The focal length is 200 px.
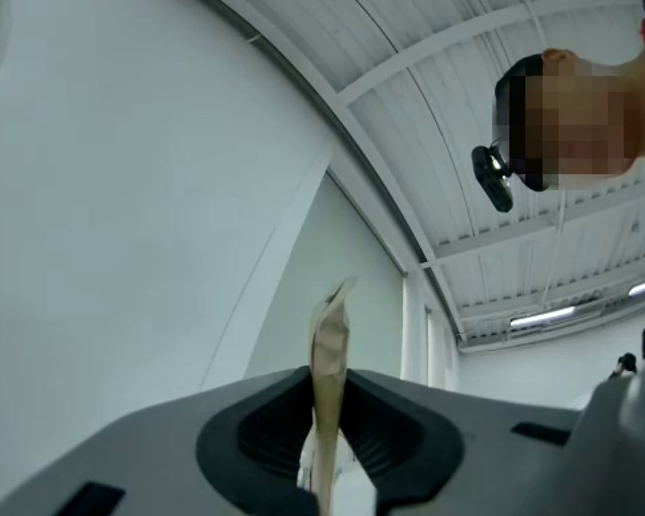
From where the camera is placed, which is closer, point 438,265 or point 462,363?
point 438,265

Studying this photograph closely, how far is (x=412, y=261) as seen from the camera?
6.719 ft

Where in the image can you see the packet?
(327,370)

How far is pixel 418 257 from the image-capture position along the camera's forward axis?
2.209 m

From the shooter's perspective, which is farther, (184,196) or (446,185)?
(446,185)

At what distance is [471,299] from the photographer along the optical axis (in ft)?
9.488

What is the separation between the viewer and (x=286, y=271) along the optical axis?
0.864 meters

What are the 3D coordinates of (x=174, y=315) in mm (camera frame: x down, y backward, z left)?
(124, -376, 328)

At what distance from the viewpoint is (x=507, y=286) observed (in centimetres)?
244.3

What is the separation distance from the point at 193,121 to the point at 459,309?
414.6 cm

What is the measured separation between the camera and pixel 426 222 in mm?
2030

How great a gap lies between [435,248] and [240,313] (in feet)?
7.758

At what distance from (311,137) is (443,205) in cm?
146.8

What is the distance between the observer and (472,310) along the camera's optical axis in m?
2.989

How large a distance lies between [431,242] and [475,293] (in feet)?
4.835

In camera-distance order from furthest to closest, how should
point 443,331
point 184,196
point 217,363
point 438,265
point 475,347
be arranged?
1. point 475,347
2. point 443,331
3. point 438,265
4. point 184,196
5. point 217,363

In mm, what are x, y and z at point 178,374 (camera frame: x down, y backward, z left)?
(247, -338, 312)

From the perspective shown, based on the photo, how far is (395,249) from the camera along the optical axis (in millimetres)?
1956
